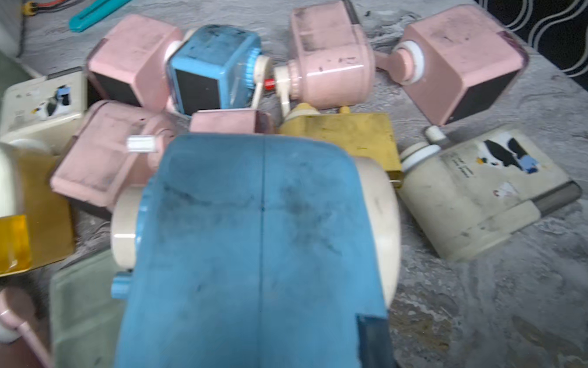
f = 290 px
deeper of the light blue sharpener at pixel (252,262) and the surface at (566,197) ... surface at (566,197)
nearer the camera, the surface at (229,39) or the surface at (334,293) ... surface at (334,293)
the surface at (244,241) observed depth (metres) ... 0.07
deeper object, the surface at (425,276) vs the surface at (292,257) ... surface at (425,276)
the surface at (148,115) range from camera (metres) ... 0.22
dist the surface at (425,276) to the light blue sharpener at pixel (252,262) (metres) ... 0.20
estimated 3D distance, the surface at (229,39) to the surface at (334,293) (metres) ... 0.24
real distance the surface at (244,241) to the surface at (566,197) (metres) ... 0.23
